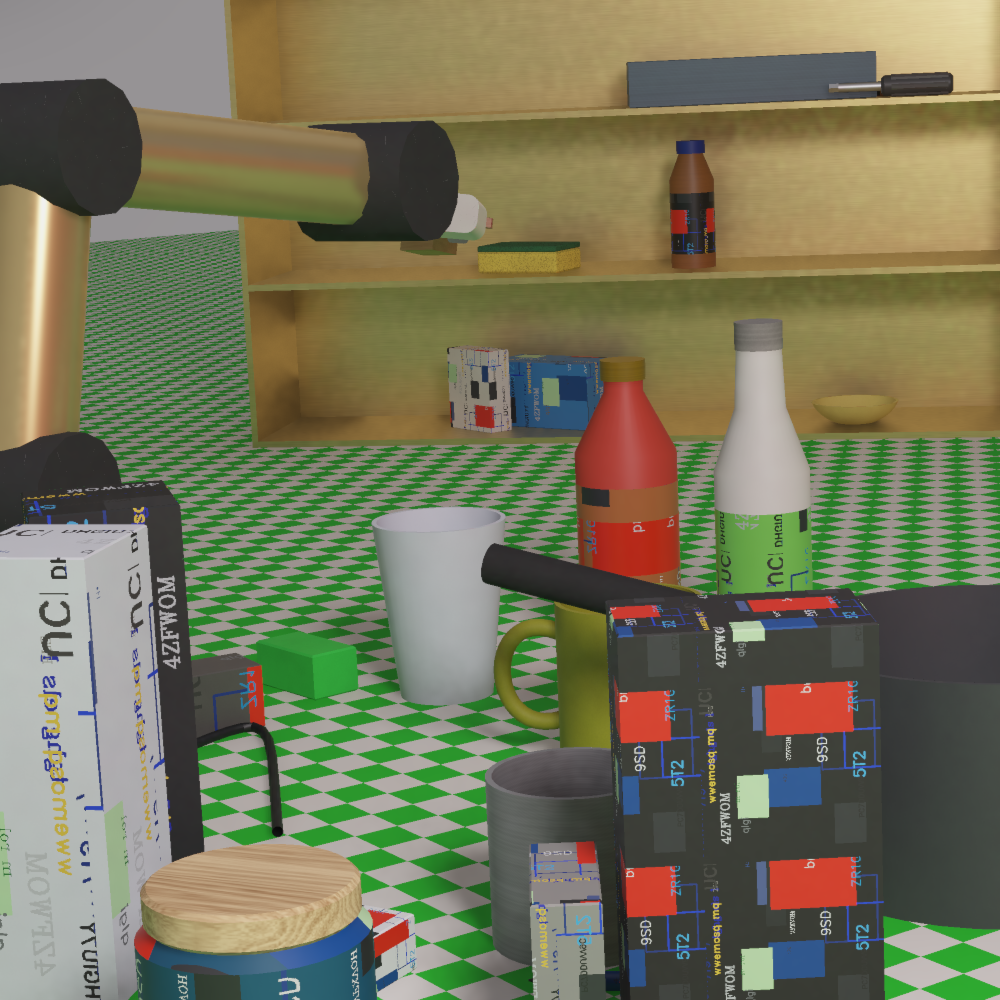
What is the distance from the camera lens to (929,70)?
8.208 feet

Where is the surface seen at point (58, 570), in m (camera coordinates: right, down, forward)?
(-0.184, 0.029, 0.981)

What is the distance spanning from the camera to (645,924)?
910 millimetres

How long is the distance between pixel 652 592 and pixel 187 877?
1.290 ft

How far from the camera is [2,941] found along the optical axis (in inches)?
40.17

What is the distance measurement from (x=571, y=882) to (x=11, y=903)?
0.865 ft

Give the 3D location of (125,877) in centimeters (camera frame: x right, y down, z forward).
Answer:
(-16.3, 16.4, 102.0)

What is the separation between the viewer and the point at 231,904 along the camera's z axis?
837 mm

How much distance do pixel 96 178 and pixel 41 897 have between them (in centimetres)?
59.9

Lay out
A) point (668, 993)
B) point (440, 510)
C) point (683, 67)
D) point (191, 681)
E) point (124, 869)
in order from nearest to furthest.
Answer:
1. point (668, 993)
2. point (124, 869)
3. point (191, 681)
4. point (440, 510)
5. point (683, 67)

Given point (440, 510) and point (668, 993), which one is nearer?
point (668, 993)

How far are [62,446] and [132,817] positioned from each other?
47.8 centimetres

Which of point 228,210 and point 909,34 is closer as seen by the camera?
point 228,210

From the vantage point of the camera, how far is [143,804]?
1041 mm

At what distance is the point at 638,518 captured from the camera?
5.010ft

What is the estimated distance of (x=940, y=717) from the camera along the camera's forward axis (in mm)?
1047

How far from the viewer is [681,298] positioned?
8.519ft
